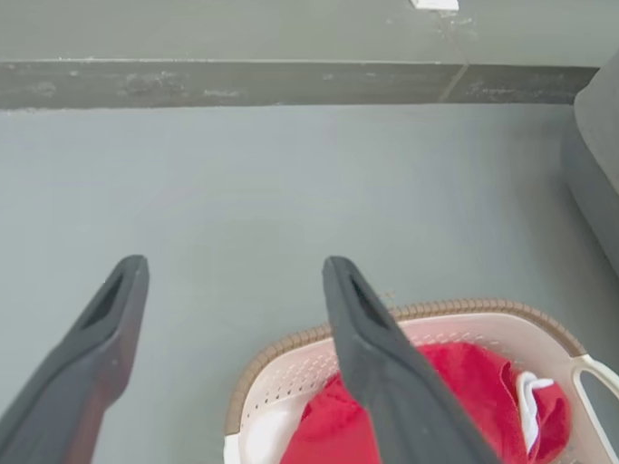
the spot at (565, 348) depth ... 37.6 cm
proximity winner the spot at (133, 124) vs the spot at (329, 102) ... the spot at (133, 124)
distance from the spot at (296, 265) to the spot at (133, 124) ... 27.7 cm
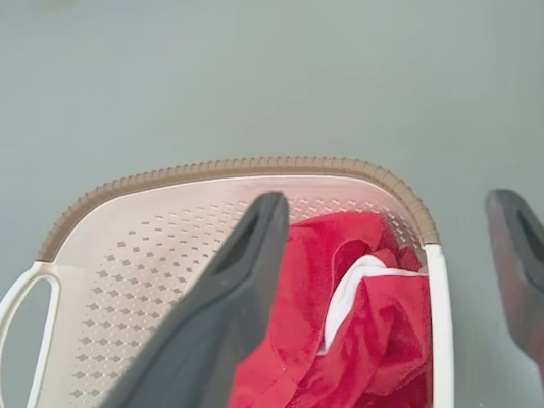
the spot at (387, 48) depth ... 46.8 cm
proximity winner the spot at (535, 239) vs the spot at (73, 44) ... the spot at (535, 239)
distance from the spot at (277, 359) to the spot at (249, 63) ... 34.2 cm
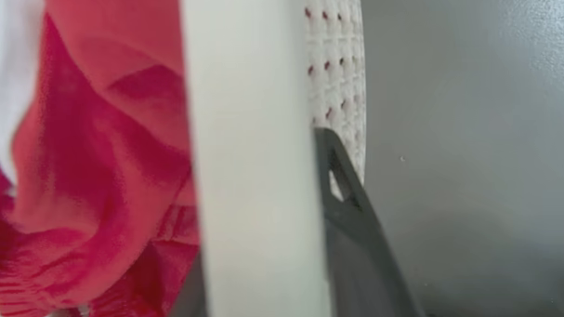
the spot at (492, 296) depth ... 40.3 cm
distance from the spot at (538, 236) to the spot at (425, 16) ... 19.6 cm
